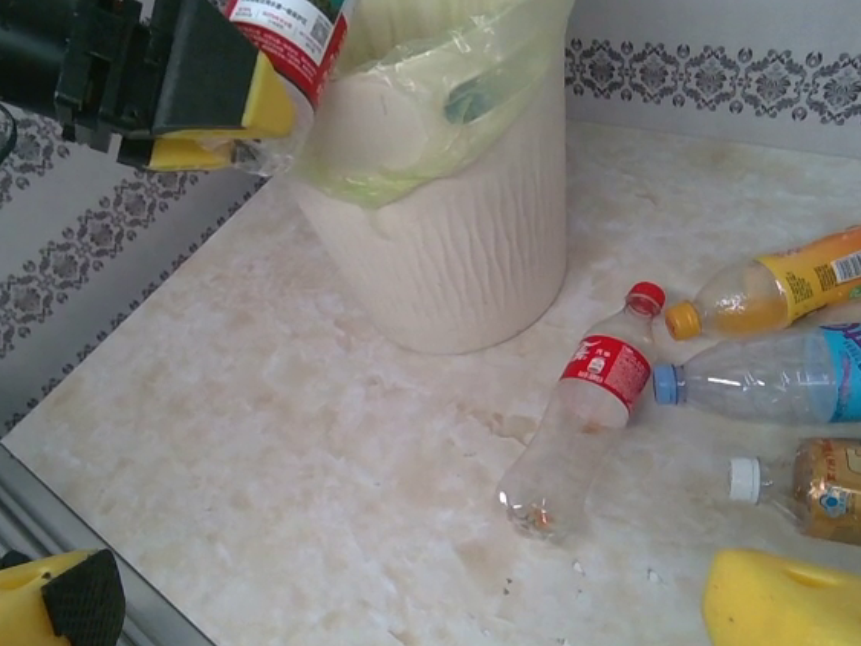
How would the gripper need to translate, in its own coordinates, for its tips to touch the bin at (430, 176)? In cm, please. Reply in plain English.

Approximately 1.5 centimetres to the right, 0.4 centimetres up and 34.1 centimetres forward.

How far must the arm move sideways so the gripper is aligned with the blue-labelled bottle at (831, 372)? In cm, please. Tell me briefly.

29.0 centimetres to the right, more or less.

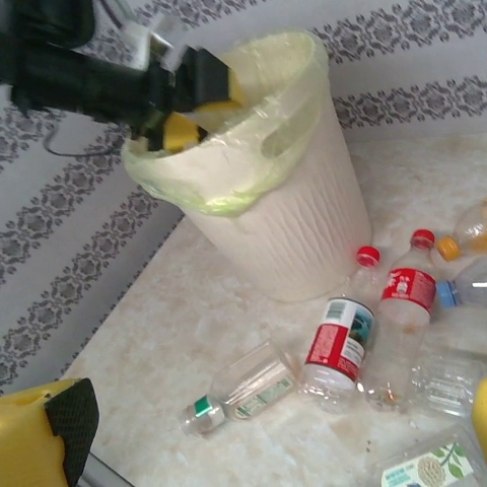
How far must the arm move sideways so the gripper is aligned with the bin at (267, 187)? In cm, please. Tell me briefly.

1.5 centimetres to the left, more or less.

